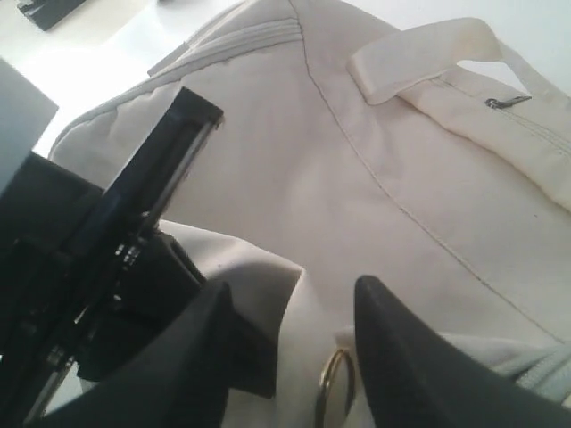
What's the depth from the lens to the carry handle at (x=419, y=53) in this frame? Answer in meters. 0.339 meters
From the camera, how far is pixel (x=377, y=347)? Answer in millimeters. 95 millimeters
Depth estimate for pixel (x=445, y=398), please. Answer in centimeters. 6.5 centimeters
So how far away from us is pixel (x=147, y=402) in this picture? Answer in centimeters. 6.6 centimeters
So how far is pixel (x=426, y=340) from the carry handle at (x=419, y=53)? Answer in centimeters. 29.9 centimeters
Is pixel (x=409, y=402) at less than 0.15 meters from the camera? yep
